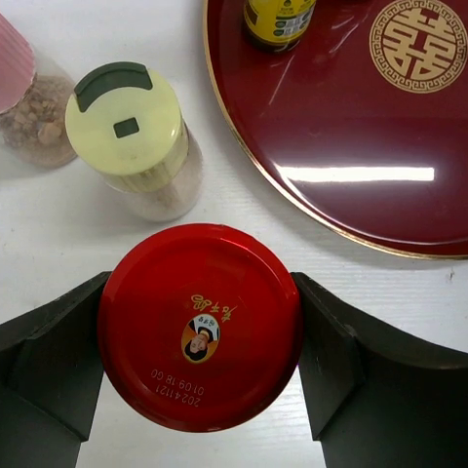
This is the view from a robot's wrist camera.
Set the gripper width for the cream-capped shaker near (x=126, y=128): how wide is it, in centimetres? About 4.2cm.
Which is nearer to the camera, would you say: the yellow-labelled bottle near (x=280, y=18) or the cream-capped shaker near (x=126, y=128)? The cream-capped shaker, it seems.
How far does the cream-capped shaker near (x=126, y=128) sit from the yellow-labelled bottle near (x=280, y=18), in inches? Roughly 5.2in in a straight line.
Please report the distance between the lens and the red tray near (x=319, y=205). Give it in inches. I'd estimate 9.9in.
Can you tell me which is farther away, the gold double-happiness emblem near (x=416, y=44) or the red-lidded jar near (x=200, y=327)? The gold double-happiness emblem, I'd say.
